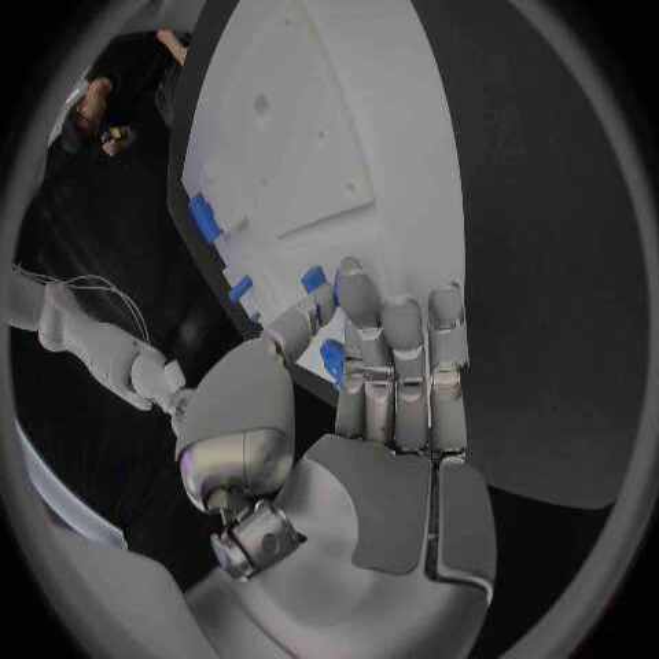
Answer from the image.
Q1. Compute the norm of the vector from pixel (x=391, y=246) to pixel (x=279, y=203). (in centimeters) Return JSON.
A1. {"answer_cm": 10}

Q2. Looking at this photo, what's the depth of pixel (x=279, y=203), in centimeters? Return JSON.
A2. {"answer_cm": 14}

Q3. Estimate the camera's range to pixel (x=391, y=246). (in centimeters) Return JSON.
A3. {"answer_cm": 12}

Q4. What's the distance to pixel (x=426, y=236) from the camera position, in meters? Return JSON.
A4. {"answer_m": 0.10}

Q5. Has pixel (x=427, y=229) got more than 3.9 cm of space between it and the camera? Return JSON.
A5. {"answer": true}

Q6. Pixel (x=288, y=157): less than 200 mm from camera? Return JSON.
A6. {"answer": true}

